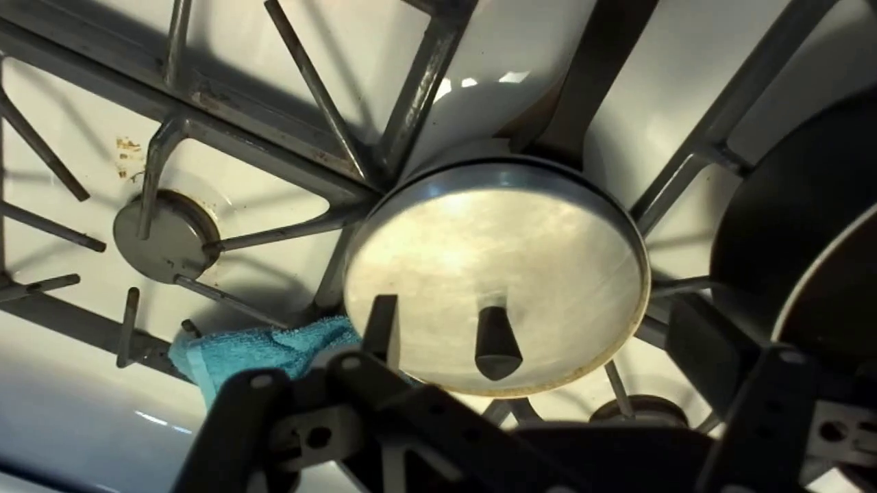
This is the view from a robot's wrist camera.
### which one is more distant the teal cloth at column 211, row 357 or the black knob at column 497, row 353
the teal cloth

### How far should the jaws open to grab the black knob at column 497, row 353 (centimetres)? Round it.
2 centimetres

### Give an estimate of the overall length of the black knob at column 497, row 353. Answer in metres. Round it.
0.03 metres

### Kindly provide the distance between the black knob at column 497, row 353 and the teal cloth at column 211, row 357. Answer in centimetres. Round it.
22 centimetres

